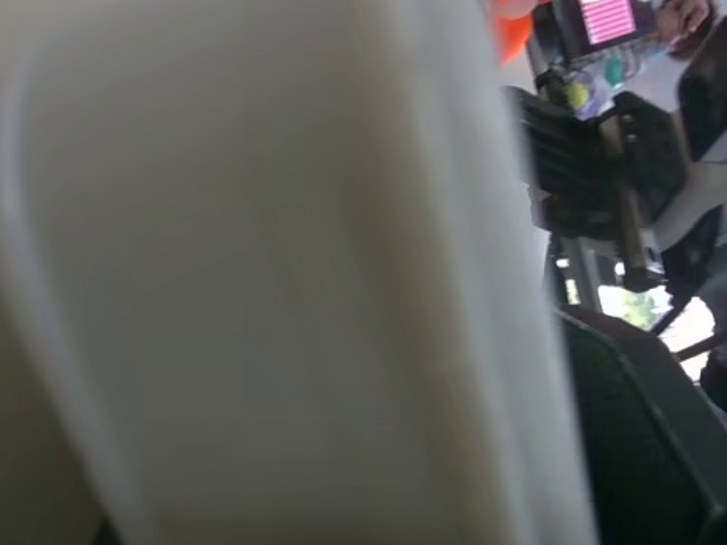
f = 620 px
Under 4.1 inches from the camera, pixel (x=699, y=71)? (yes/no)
no
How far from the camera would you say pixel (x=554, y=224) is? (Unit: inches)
Estimated at 10.5 inches.
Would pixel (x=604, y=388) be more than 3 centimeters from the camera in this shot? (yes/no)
yes
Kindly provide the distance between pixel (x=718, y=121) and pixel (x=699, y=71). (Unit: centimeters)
I'd say 2.4 centimeters.
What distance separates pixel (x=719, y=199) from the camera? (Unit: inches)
Around 9.6 inches.
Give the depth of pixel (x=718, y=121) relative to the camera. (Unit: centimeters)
21.7 centimeters or so.
